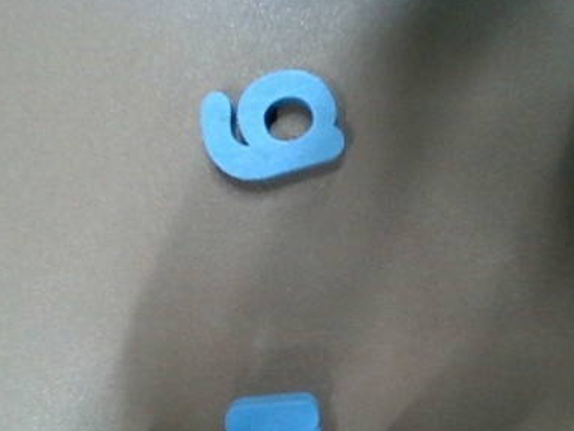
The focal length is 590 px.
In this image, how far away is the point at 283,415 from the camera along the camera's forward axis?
144 mm

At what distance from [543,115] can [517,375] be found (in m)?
0.07

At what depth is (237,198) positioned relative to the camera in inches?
5.93

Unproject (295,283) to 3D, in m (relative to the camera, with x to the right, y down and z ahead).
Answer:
(0.002, 0.018, 0.150)

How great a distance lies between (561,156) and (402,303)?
0.179 ft

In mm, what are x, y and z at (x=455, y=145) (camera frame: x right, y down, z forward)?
(43, -17, 149)

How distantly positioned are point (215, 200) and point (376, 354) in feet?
0.19

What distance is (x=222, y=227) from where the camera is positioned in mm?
151

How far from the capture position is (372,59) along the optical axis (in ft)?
0.49

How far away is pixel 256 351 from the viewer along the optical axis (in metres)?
0.15

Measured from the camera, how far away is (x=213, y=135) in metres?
0.14

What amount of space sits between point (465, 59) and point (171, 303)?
0.317 feet

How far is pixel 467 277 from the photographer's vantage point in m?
0.15

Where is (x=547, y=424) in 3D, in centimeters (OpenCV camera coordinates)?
(6.9, 5.5, 14.8)

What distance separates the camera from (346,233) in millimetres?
150

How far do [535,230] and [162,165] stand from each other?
0.10 metres

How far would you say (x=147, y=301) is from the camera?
0.496 feet

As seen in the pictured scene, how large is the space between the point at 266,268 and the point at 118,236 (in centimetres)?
3.9
